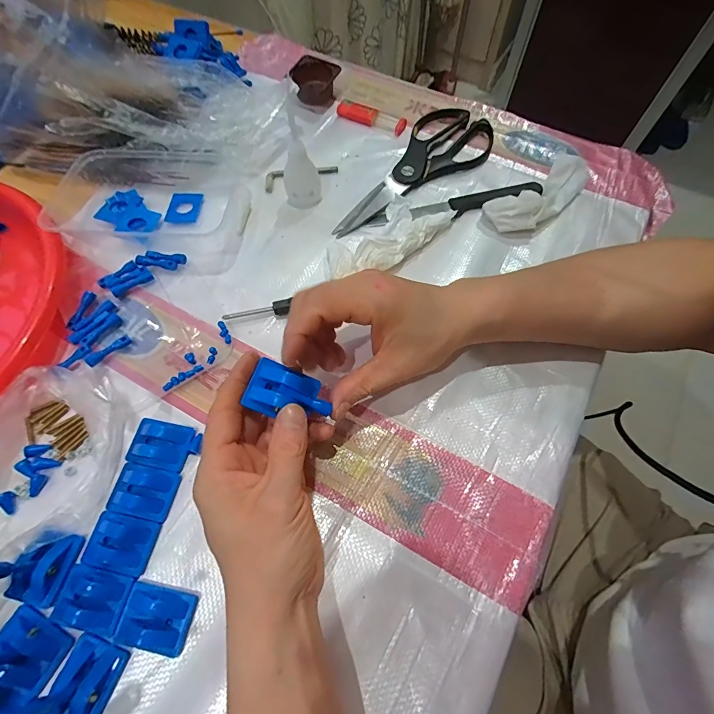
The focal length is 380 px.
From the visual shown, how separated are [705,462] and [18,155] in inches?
78.23

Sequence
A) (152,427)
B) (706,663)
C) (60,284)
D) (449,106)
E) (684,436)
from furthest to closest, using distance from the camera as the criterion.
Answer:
(684,436)
(449,106)
(60,284)
(152,427)
(706,663)

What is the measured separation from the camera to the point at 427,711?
0.23 metres

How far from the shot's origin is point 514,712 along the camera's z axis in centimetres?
35.0

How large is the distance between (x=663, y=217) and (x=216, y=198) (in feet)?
1.60

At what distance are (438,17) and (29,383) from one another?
195.0 centimetres

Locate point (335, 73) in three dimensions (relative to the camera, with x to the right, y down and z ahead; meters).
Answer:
(-0.025, -0.341, 0.458)

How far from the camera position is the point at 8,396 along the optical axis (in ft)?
0.95

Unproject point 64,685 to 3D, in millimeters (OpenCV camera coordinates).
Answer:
(-173, 194, 227)

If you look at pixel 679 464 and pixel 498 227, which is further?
pixel 679 464

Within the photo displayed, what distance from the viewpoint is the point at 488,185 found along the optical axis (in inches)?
16.08

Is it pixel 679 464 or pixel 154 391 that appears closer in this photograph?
pixel 154 391

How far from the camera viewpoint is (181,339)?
1.090ft

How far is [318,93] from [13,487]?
0.50 meters

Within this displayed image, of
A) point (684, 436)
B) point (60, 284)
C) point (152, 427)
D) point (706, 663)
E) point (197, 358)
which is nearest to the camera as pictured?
point (706, 663)

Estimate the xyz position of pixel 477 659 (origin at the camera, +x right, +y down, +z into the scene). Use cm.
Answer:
(7.4, 18.7, 23.7)

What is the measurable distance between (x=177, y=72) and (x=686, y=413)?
1748 mm

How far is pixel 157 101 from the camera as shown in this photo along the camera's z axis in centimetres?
45.8

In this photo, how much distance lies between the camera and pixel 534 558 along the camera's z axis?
261 mm

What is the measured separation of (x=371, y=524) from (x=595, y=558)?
1.081 feet

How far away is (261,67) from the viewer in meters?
0.51

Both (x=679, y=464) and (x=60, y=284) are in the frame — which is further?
(x=679, y=464)

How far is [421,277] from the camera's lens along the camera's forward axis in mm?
411
